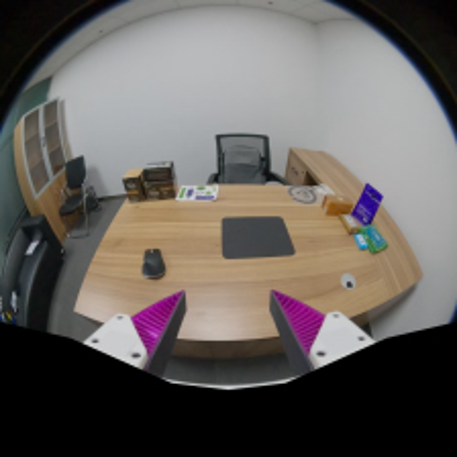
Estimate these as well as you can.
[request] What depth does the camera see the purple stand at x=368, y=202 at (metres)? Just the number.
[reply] 0.672
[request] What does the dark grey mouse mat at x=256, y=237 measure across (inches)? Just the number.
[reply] 9.7
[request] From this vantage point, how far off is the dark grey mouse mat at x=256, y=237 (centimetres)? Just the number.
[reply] 64.9
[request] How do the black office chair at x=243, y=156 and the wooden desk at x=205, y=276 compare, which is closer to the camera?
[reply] wooden desk
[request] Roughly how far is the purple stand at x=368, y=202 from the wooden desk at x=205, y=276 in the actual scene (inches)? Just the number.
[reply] 32.3
